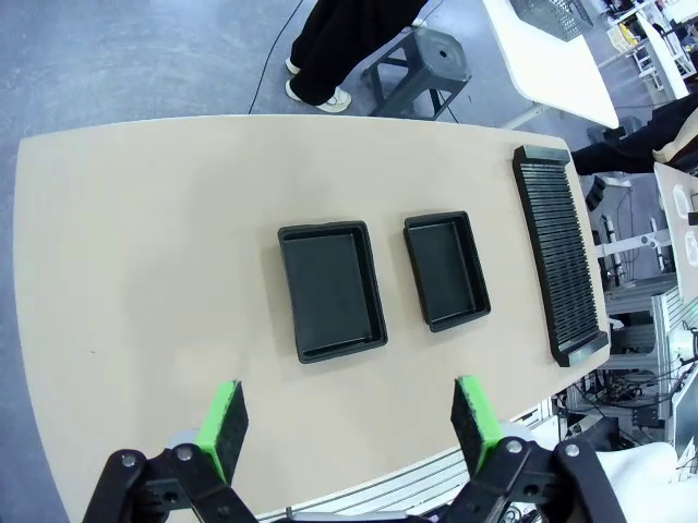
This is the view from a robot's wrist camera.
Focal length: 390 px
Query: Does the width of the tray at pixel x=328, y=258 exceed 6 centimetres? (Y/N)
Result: Y
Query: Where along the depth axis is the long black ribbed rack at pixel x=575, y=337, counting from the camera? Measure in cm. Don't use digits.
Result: seventy-seven centimetres
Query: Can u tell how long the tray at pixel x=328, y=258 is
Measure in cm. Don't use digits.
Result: nineteen centimetres
